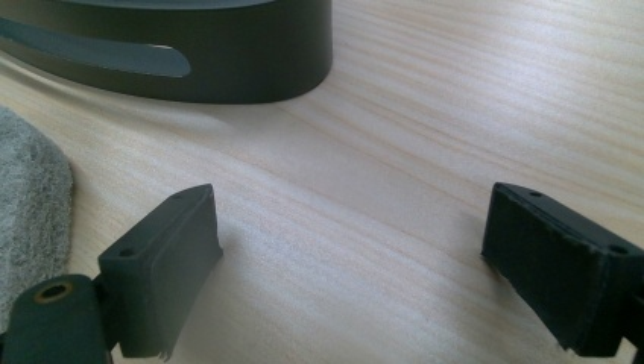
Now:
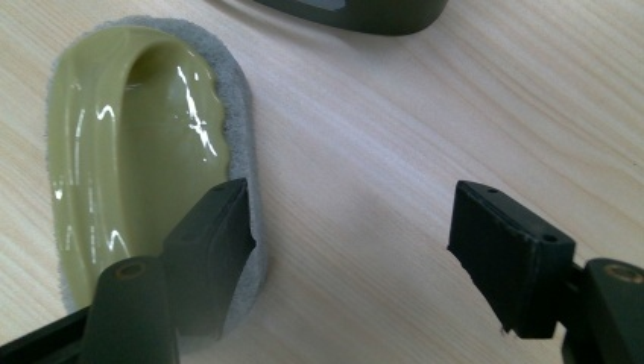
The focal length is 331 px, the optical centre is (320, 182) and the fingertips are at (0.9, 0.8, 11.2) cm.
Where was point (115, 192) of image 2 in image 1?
out of view
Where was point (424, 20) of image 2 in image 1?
[301, 77]
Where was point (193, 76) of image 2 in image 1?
out of view
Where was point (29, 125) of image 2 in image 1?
out of view
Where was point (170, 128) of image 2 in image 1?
out of view
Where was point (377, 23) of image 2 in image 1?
[245, 89]
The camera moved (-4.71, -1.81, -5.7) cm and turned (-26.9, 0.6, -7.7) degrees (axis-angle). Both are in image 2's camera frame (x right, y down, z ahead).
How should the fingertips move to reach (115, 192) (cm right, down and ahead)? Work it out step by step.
Match in image 1: out of view, so can't triangulate
Depth ≈ 10.0 cm
Right of the camera = (x − centre x) × depth / focal length = (115 − 320) × 10.0 / 331 = -6.2 cm
Down from the camera = (y − centre y) × depth / focal length = (192 − 182) × 10.0 / 331 = 0.3 cm
From the fingertips = (right, down, depth) − fingertips = (-6.2, 0.3, 10.0) − (0.9, 0.8, 11.2) = (-7.1, -0.5, -1.2) cm
Would the fingertips close on that exact spot? no
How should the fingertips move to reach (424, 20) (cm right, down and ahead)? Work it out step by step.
Match in image 1: (301, 77)
Lens distortion: small
Corrected for the turn = (301, 77) rotated by (26.9, -0.6, 7.7) degrees = (323, -146)
Disparity in y = -146 − 20 = -166 px
Pixels from centre = -146 − 182 = -328 px
Depth = (focal length × move down − pixels from centre × move ahead) / disparity = (331 × (-1.81) − (-328) × (-5.7)) / (-166) = (-599.11 − 1869.6) / (-166) = -2468.71 / (-166) = 14.9 cm
Right of the camera = (x − centre x) × depth / focal length = (424 − 320) × 14.9 / 331 = 4.7 cm
Down from the camera = (y − centre y) × depth / focal length = (20 − 182) × 14.9 / 331 = -7.3 cm
From the fingertips = (right, down, depth) − fingertips = (4.7, -7.3, 14.9) − (0.9, 0.8, 11.2) = (3.8, -8.1, 3.7) cm
Would the fingertips close on that exact spot? no
